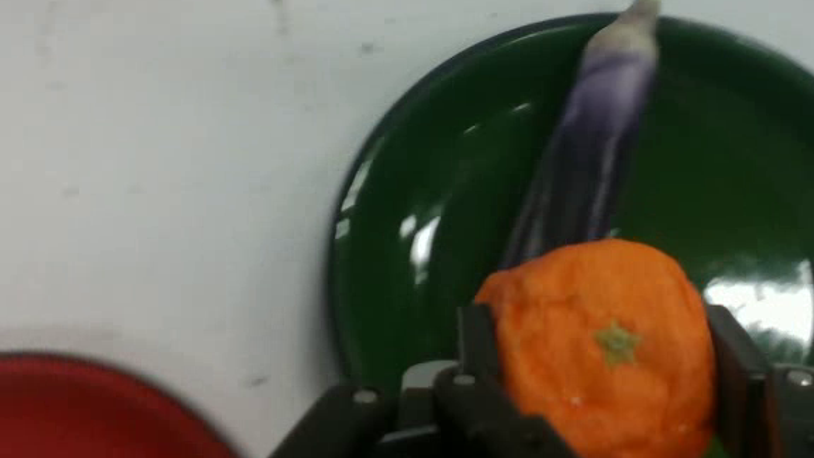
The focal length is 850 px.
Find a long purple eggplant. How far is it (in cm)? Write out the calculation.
Location: (567, 208)
Opposite edges: (558, 122), (630, 150)
Size in pixels = √((630 − 558)² + (150 − 122)²) = 77 px
Actual size ≈ 3.0 cm
Depth = focal length × actual size / size in pixels = 850 × 3.0 / 77 = 33.1 cm
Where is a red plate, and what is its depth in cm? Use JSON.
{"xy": [102, 454], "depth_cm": 32.7}
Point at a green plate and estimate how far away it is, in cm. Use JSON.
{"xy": [765, 185], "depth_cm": 34.8}
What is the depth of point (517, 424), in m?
0.114
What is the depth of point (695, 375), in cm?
15.7
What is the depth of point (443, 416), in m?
0.130
